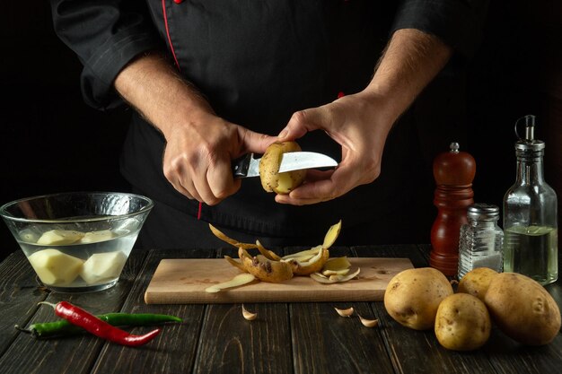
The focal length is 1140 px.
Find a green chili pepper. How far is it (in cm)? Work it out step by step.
Position in the image: (109, 318)
Opposite edges: (15, 327), (180, 318)
Span in the image = √((180 − 15)² + (327 − 318)²) = 165 px
Real span ≈ 21.2 cm
Depth = focal length × real span / span in the image = 1140 × 21.2 / 165 = 146.5 cm
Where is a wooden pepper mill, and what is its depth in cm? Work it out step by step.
Position in the image: (451, 206)
Opposite edges: (443, 273), (457, 143)
Span in the image = √((457 − 443)² + (273 − 143)²) = 131 px
Real span ≈ 19.0 cm
Depth = focal length × real span / span in the image = 1140 × 19.0 / 131 = 165.3 cm
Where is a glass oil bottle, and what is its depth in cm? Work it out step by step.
Position in the image: (531, 213)
Opposite edges: (526, 116), (537, 281)
Span in the image = √((537 − 526)² + (281 − 116)²) = 165 px
Real span ≈ 23.3 cm
Depth = focal length × real span / span in the image = 1140 × 23.3 / 165 = 161.0 cm
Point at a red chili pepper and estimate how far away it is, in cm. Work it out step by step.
Position in the image: (100, 326)
Opposite edges: (40, 302), (145, 343)
Span in the image = √((145 − 40)² + (343 − 302)²) = 113 px
Real span ≈ 14.4 cm
Depth = focal length × real span / span in the image = 1140 × 14.4 / 113 = 145.3 cm
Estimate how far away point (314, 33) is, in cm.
185.0
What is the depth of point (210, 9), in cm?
185.4
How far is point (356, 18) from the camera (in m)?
1.89
